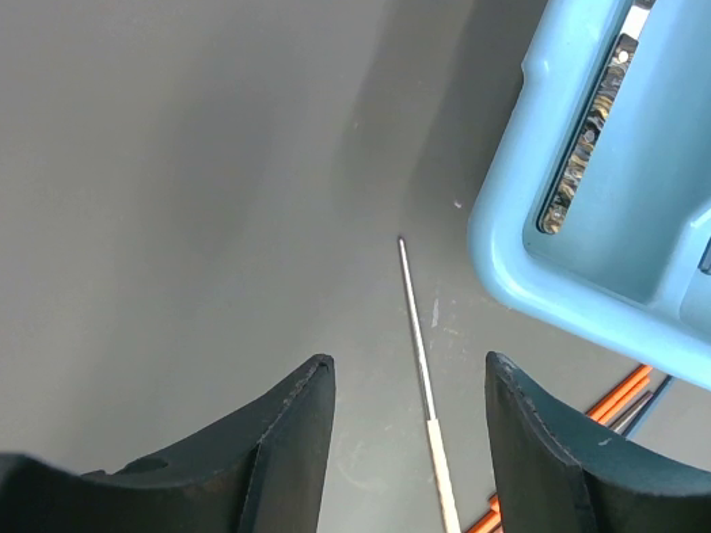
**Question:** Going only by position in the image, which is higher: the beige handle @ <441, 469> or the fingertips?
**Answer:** the fingertips

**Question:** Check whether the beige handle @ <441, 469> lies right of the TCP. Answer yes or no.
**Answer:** yes

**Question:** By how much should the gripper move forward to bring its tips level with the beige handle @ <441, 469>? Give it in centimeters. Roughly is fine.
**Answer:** around 4 cm

